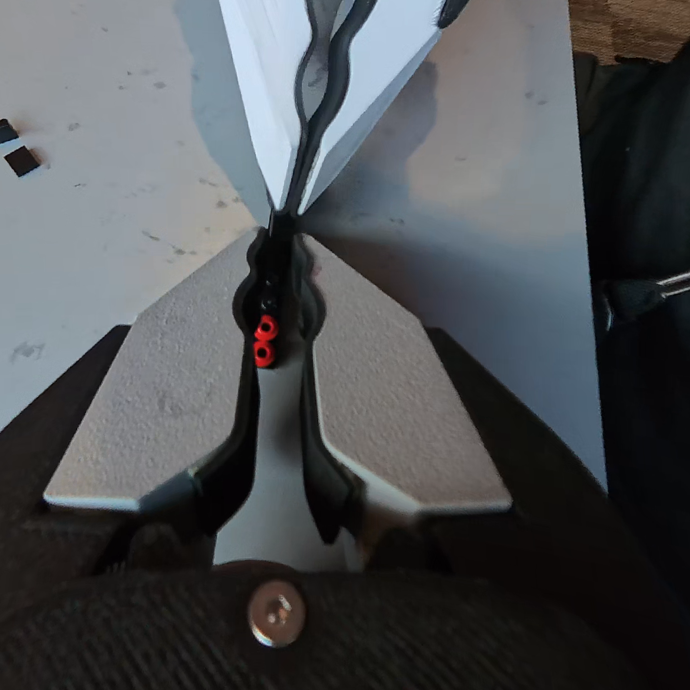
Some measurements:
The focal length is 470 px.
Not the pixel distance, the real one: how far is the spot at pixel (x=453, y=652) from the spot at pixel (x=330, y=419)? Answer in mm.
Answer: About 34 mm
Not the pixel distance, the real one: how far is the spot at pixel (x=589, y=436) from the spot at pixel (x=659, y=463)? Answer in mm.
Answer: About 81 mm
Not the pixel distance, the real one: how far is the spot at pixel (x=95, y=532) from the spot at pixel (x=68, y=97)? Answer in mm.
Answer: About 157 mm
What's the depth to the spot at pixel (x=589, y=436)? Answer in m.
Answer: About 0.172 m
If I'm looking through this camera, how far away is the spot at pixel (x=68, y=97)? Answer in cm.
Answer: About 14.7 cm
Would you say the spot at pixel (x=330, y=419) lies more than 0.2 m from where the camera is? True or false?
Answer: False
